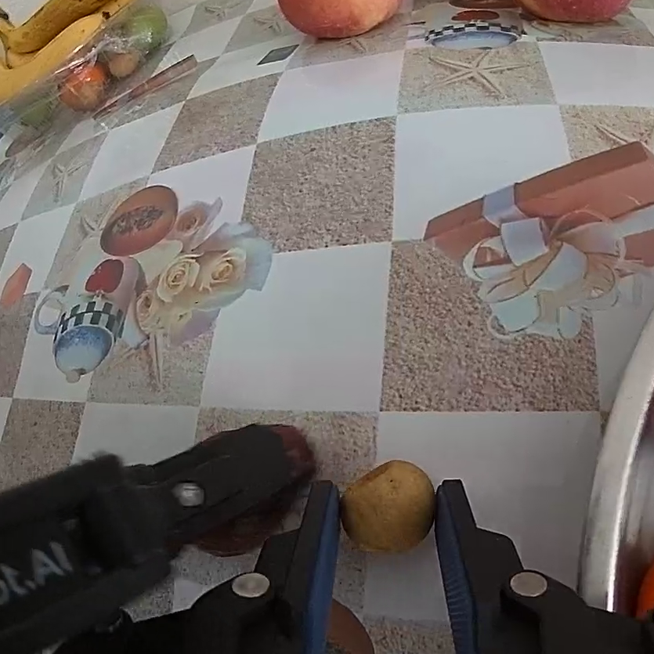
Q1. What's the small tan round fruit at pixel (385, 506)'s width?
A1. 2.4 cm.

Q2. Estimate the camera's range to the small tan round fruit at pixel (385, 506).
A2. 11.2 cm.

